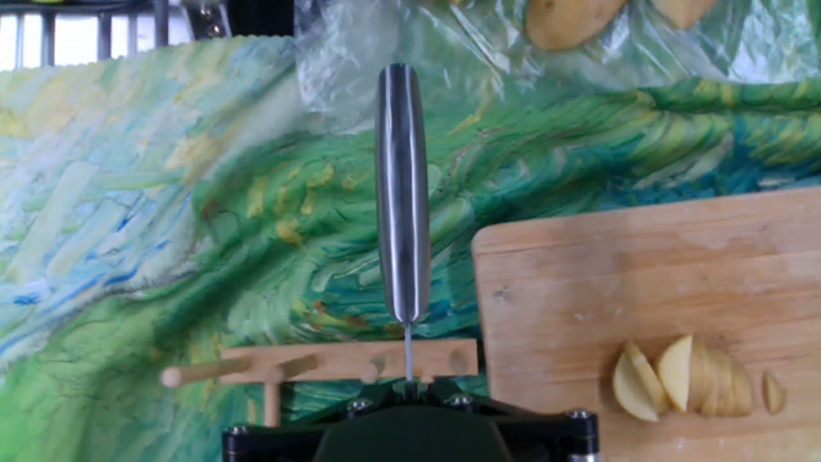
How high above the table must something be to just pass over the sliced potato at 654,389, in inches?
Around 1.0 inches.

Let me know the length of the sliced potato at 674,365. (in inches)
Around 1.4 inches.

